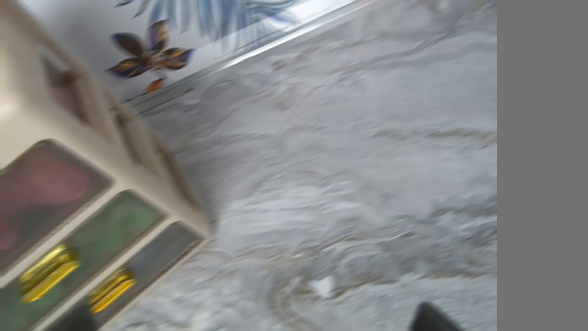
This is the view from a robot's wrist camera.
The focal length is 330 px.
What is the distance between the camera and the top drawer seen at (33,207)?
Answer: 230 mm.
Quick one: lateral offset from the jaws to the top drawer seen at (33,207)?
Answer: Left: 160 mm.
